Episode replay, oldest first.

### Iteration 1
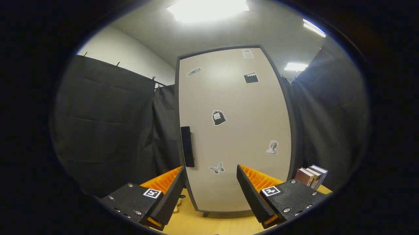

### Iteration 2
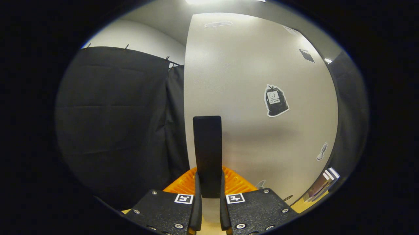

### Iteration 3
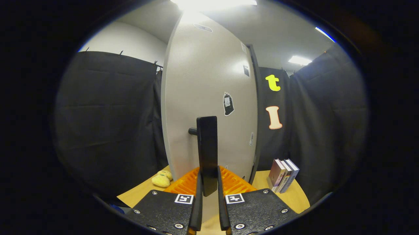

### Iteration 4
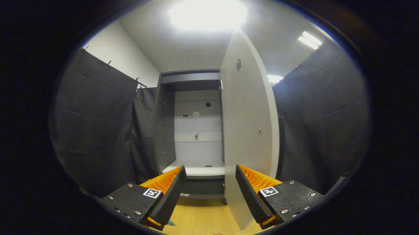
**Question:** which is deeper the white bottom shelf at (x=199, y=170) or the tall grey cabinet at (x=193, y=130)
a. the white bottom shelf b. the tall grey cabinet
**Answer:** b. the tall grey cabinet

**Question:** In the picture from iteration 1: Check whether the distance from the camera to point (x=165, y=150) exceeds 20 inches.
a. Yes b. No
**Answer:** a. Yes

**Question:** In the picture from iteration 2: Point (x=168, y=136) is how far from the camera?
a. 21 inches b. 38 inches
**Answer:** b. 38 inches

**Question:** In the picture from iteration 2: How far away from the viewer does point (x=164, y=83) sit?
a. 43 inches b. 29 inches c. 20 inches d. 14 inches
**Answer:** a. 43 inches

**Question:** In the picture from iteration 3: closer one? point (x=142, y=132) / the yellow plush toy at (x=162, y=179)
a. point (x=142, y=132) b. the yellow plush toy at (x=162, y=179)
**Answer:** b. the yellow plush toy at (x=162, y=179)

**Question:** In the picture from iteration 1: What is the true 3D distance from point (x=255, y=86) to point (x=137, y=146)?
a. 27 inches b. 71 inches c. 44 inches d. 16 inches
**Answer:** c. 44 inches

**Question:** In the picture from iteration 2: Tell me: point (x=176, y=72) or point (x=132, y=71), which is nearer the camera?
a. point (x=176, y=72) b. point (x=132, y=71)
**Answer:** b. point (x=132, y=71)

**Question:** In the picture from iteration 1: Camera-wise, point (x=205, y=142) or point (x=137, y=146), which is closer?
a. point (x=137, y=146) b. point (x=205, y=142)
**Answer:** b. point (x=205, y=142)

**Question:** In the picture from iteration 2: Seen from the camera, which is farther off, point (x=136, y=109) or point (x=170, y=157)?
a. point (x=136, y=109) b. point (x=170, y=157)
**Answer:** b. point (x=170, y=157)

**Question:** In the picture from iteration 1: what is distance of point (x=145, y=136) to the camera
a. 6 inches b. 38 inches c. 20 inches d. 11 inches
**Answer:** b. 38 inches

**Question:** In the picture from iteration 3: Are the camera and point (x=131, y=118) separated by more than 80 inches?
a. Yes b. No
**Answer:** b. No

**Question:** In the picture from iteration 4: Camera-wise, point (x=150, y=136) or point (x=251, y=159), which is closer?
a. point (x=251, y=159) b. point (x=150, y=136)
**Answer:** a. point (x=251, y=159)

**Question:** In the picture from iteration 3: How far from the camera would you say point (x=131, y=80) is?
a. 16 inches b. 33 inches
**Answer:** b. 33 inches

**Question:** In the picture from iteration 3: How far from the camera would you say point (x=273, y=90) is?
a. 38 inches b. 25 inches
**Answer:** a. 38 inches

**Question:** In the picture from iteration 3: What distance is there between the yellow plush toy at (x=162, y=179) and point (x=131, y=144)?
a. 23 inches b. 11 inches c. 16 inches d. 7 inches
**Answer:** a. 23 inches

